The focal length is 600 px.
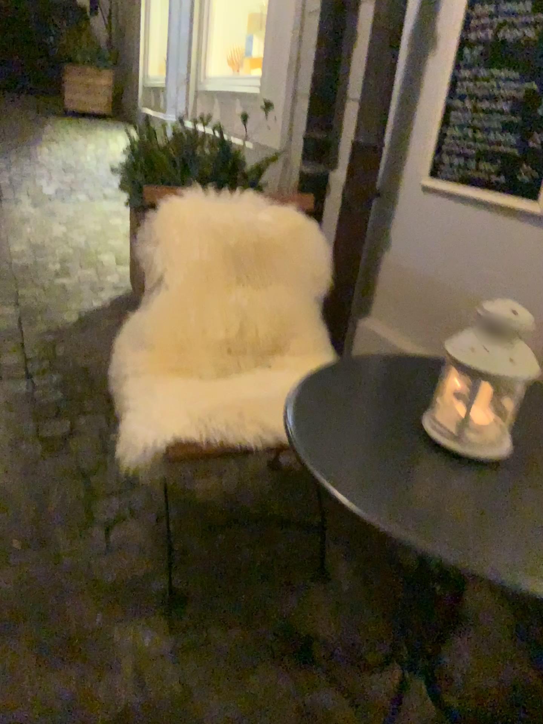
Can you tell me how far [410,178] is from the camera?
77.6 inches

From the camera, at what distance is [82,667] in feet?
4.17

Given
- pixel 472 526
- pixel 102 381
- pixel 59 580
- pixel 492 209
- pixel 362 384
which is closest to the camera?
pixel 472 526

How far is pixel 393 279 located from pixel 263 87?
4.99 ft

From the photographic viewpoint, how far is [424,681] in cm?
122

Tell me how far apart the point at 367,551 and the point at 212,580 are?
42 centimetres

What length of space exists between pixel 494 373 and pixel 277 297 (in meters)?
0.88

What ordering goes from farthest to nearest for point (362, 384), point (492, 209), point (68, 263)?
point (68, 263) → point (492, 209) → point (362, 384)

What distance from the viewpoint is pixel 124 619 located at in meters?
1.38

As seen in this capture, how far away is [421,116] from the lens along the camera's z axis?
1908 mm

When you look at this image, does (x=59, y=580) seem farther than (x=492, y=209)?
No

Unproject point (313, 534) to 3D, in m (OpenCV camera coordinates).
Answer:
(0.12, 0.50, 1.68)

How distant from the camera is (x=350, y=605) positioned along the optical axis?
147cm

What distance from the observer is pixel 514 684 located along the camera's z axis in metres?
1.28

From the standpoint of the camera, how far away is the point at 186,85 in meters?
4.67

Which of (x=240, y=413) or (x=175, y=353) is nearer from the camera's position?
(x=240, y=413)

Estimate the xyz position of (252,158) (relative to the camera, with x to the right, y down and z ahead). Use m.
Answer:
(-0.08, -0.82, 2.53)

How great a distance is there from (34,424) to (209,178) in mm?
1162

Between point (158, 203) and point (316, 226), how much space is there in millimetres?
891

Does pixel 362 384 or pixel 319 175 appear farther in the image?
pixel 319 175

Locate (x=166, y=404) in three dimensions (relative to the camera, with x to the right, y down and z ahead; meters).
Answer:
(-0.22, 0.11, 1.27)

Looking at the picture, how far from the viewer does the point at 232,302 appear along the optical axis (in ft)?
5.05

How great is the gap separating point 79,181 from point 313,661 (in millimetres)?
4015
